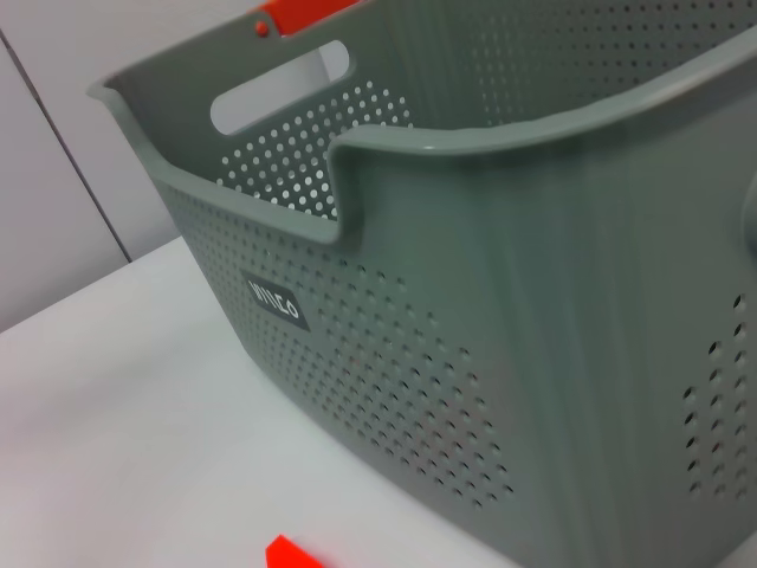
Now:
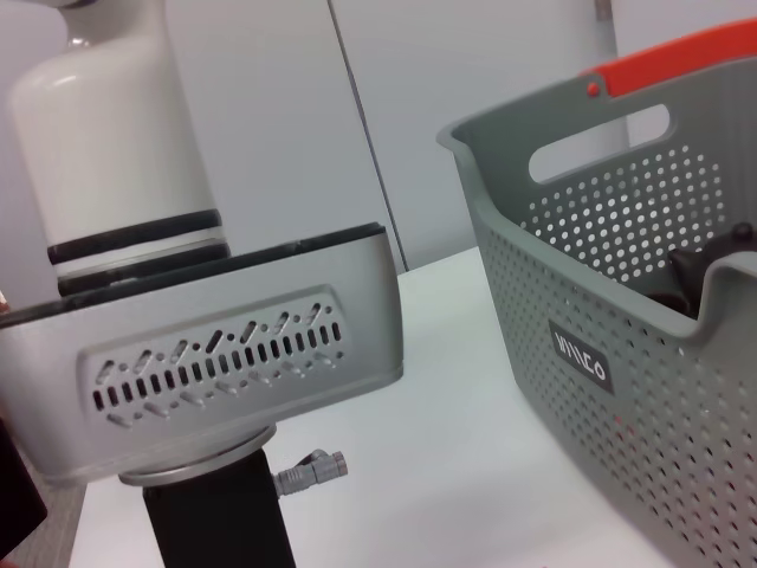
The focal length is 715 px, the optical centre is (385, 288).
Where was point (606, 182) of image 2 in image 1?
[298, 127]
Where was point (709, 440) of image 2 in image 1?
[393, 351]
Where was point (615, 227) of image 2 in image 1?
[319, 174]
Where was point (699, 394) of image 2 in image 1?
[372, 304]
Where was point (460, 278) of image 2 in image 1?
[184, 259]
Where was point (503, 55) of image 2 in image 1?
[184, 15]
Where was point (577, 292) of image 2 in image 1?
[250, 228]
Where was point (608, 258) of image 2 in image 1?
[319, 206]
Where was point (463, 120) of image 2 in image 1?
[119, 70]
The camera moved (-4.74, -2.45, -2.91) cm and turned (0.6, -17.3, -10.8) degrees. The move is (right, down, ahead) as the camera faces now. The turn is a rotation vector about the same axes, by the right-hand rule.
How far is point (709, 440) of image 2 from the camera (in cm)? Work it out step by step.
Match in image 1: (393, 351)
Lens distortion: small
Corrected for the turn = (393, 351) rotated by (-0.6, 17.3, 10.8) degrees = (602, 383)
Disparity in x = 602 - 709 = -107 px
Pixels from centre = 602 - 385 = 217 px
Depth = (focal length * move right - pixels from centre * move ahead) / disparity = (715 * (-4.74) - 217 * (-2.91)) / (-107) = (-3389.1 - (-631.47)) / (-107) = -2757.63 / (-107) = 25.8 cm
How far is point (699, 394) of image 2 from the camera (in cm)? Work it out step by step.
Match in image 1: (372, 304)
Lens distortion: small
Corrected for the turn = (372, 304) rotated by (-0.6, 17.3, 10.8) degrees = (589, 330)
Disparity in x = 589 - 699 = -110 px
Pixels from centre = 589 - 385 = 204 px
Depth = (focal length * move right - pixels from centre * move ahead) / disparity = (715 * (-4.74) - 204 * (-2.91)) / (-110) = (-3389.1 - (-593.64)) / (-110) = -2795.46 / (-110) = 25.4 cm
